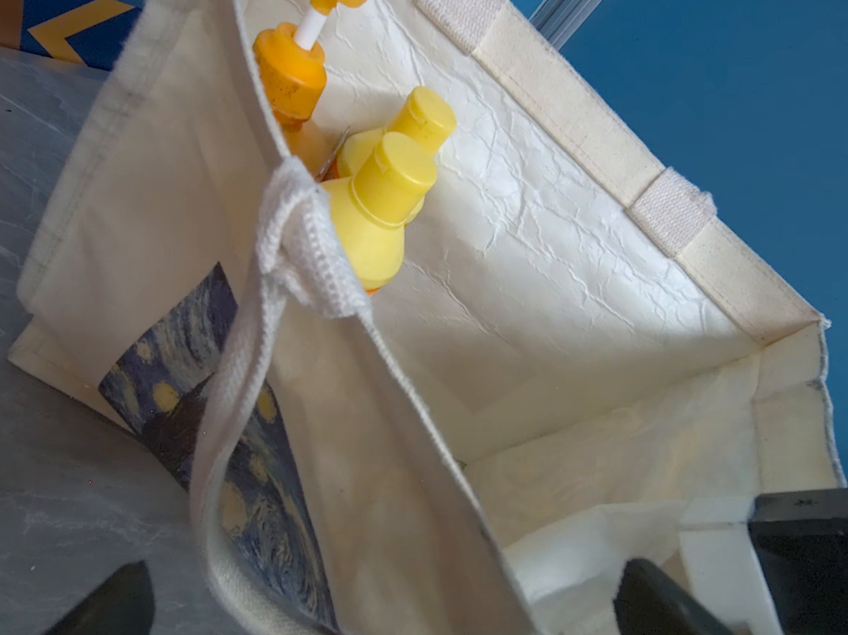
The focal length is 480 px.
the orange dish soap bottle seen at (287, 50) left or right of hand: left
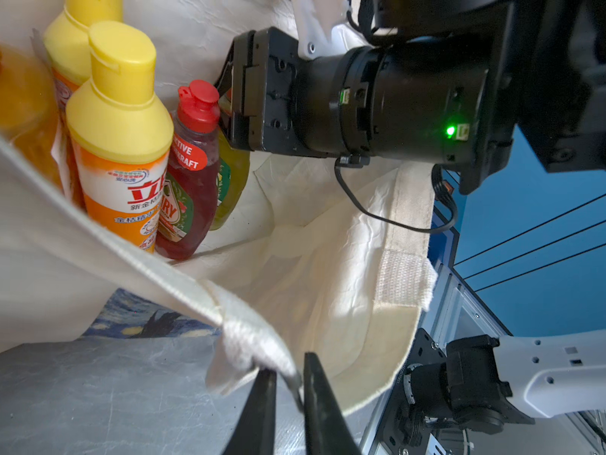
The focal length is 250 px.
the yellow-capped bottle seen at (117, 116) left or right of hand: left
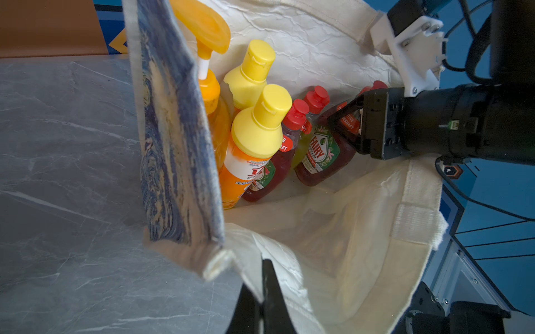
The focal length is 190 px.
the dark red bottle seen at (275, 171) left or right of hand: right
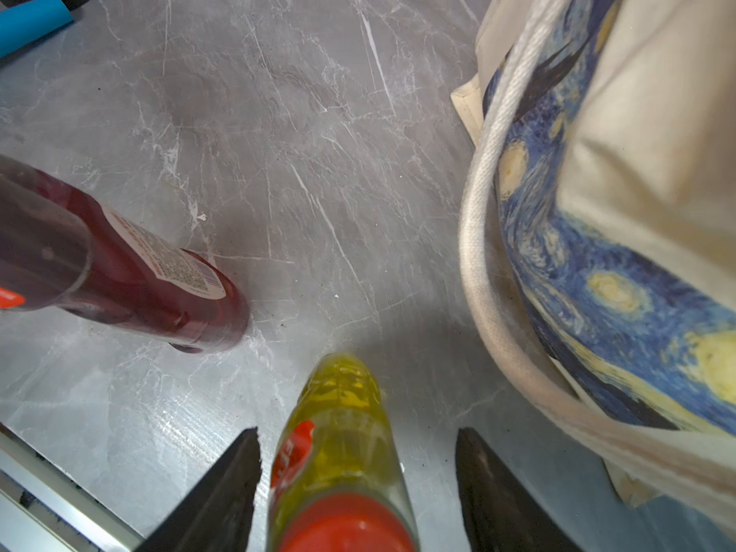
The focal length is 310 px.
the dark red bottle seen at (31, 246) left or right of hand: left
